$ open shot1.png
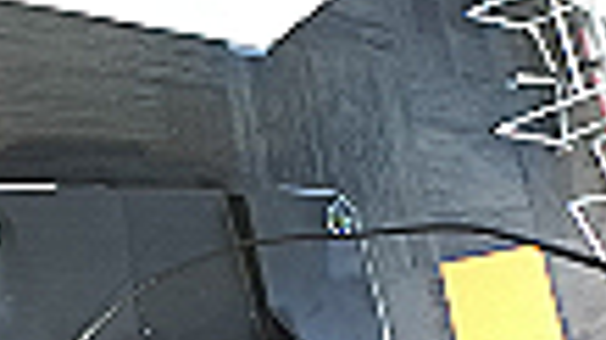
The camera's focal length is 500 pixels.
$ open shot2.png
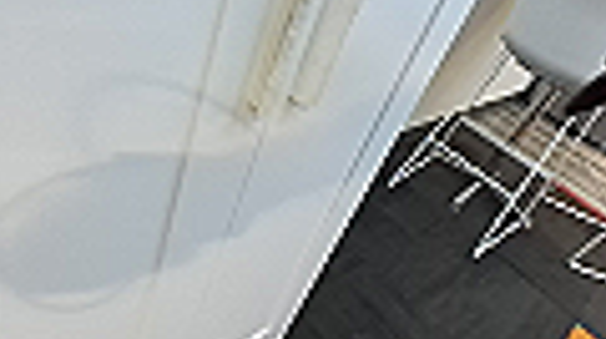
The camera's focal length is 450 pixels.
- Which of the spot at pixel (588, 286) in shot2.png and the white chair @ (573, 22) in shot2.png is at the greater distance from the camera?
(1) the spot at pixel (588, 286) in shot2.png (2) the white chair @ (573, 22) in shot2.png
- (1) the spot at pixel (588, 286) in shot2.png
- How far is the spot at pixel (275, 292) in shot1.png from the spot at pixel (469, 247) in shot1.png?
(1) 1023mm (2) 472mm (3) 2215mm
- (1) 1023mm
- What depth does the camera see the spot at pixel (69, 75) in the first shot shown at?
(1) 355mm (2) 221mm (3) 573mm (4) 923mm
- (4) 923mm
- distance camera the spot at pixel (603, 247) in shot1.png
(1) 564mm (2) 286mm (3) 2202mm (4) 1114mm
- (3) 2202mm
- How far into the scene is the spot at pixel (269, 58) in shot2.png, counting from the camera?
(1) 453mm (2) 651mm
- (1) 453mm
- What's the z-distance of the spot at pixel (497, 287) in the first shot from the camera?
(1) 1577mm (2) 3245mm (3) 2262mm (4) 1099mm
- (1) 1577mm
